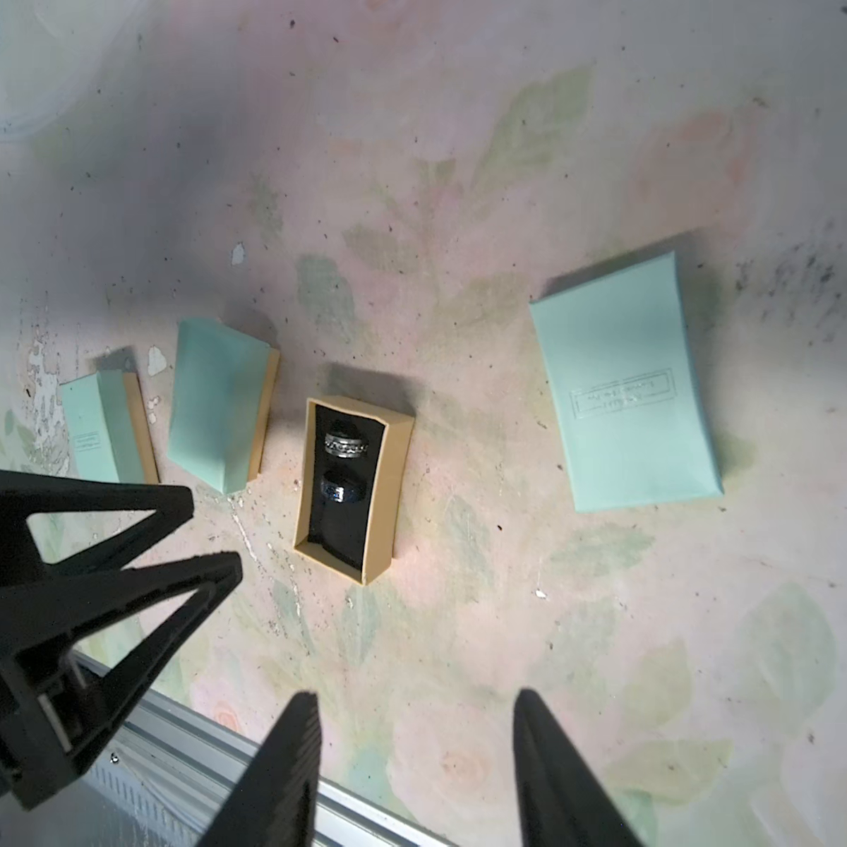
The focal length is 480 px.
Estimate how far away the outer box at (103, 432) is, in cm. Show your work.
Physical span ≈ 5.5 cm
Opposite edges: (68, 440), (146, 423)
Span in pixels = √((146 - 68)² + (440 - 423)²) = 80 px
Depth = focal length · physical span / span in pixels = 480 · 5.5 / 80 = 33.0 cm
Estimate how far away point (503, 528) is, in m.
0.222
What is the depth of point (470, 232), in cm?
20.9
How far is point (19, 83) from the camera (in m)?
0.352
